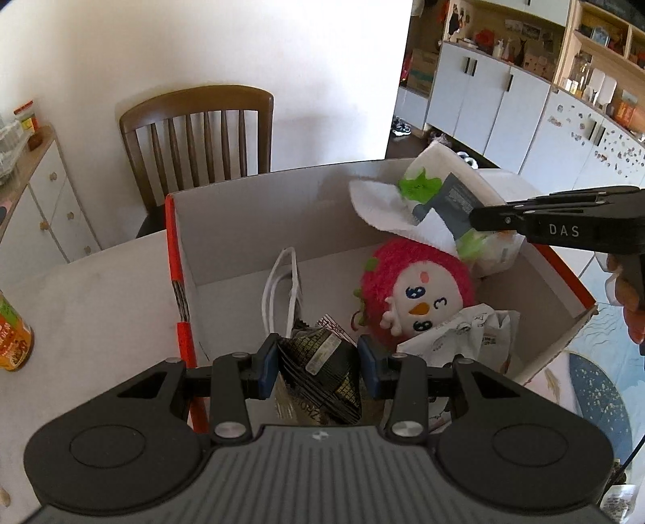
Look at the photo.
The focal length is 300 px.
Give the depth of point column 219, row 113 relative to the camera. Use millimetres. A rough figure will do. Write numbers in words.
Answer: Seven hundred fifty-two millimetres
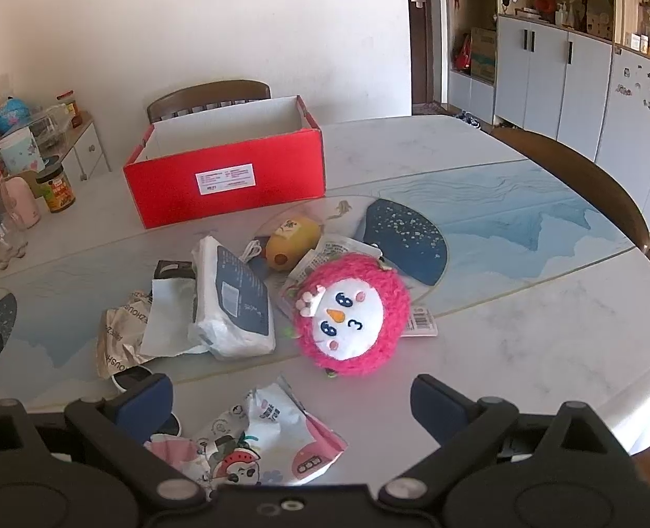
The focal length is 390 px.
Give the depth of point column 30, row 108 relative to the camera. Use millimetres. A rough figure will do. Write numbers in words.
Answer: One thousand forty-one millimetres
